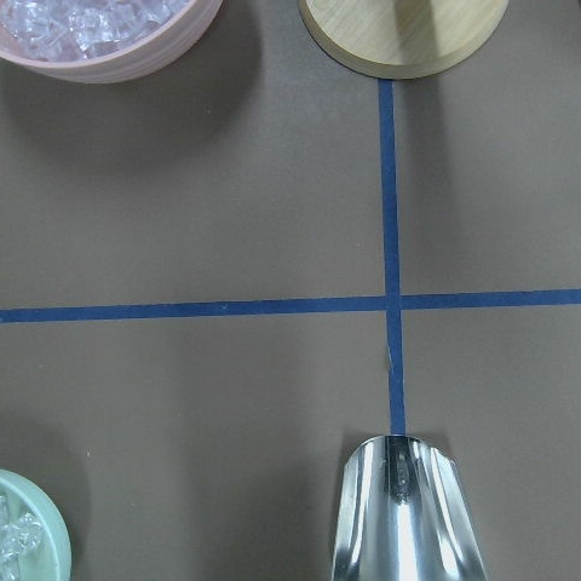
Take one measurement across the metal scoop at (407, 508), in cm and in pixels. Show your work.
True span ~ 8.1 cm
Edge pixels: (339, 508), (466, 508)
Span in pixels = 466 - 339 = 127 px
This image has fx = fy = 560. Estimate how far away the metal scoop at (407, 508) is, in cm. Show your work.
Depth = focal length * true span / span in pixels = 560 * 8.1 / 127 = 35.7 cm
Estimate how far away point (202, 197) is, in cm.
40.8
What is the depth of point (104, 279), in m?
0.41
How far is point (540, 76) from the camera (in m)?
0.39
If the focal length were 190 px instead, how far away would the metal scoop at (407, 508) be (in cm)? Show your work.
Depth = focal length * true span / span in pixels = 190 * 8.1 / 127 = 12.1 cm
